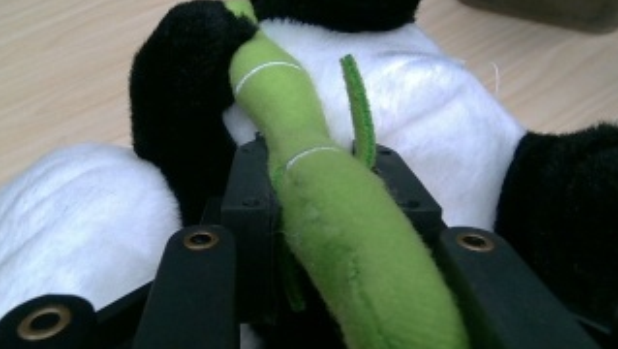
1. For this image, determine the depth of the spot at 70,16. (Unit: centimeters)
It's roughly 33.7 centimeters from the lens.
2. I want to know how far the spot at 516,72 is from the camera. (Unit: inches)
I'd estimate 11.8 inches.
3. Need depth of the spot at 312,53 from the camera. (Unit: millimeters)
Close to 124 millimeters.
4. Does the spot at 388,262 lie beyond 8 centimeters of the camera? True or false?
false
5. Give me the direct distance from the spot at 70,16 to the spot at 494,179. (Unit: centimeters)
The distance is about 36.4 centimeters.
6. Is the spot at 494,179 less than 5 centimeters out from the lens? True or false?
false
